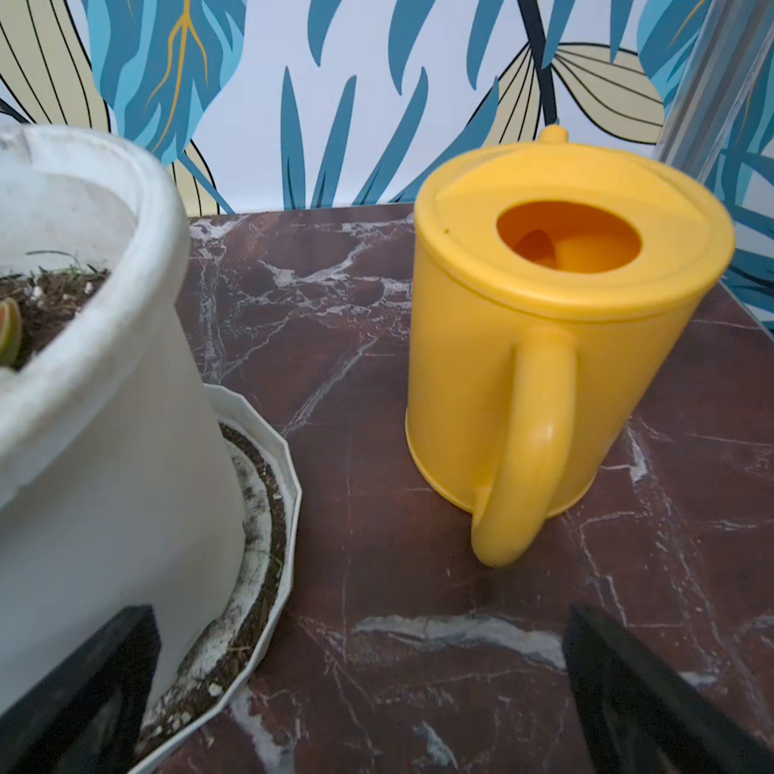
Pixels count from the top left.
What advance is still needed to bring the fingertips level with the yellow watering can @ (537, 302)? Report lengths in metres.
roughly 0.050 m

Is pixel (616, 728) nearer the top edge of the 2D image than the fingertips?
no

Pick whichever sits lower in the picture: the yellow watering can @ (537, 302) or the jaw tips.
the jaw tips

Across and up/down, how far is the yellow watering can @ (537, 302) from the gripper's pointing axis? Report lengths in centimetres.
4.7 cm right / 5.4 cm up

